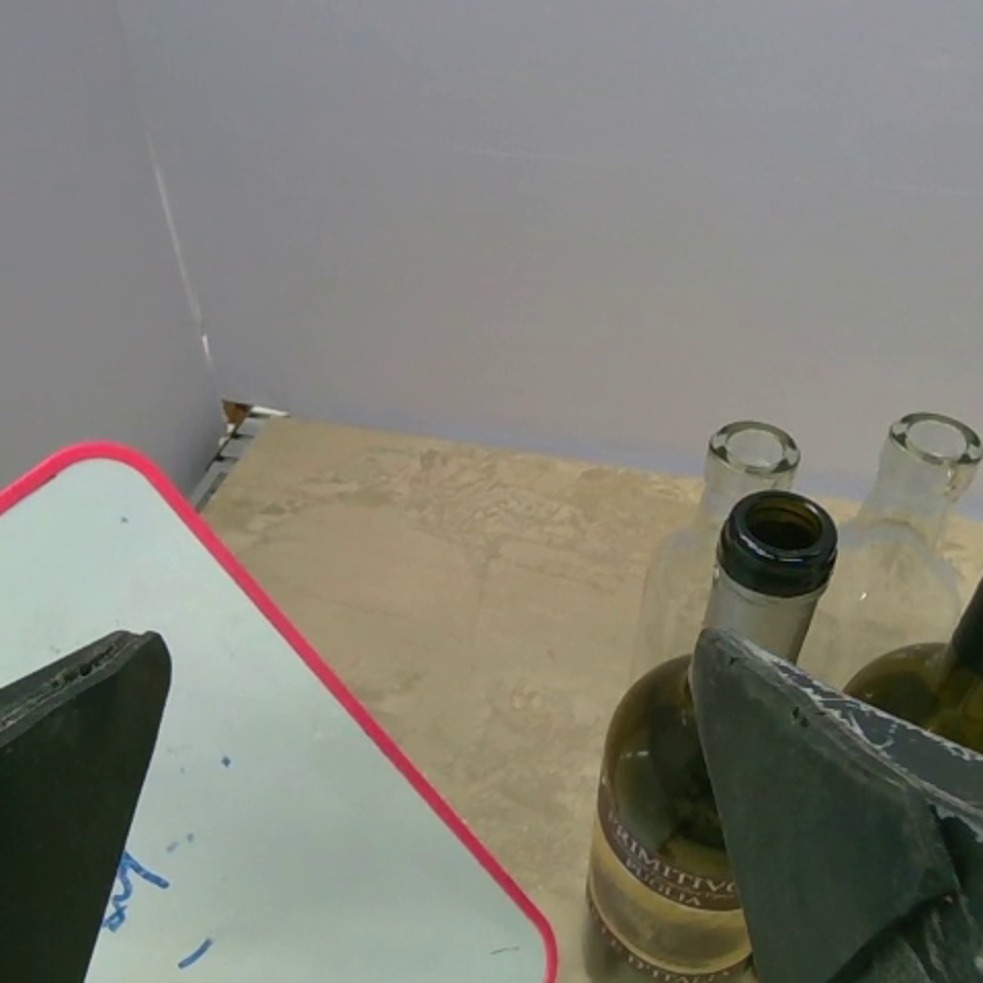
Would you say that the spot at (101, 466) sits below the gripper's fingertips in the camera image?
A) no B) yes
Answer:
A) no
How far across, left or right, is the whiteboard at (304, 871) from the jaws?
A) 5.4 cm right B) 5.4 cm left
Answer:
B) 5.4 cm left
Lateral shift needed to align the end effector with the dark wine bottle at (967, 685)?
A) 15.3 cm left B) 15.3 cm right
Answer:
B) 15.3 cm right
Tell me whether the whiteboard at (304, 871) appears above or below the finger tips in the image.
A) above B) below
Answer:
B) below
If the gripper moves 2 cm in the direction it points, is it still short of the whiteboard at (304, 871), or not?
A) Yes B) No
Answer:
A) Yes
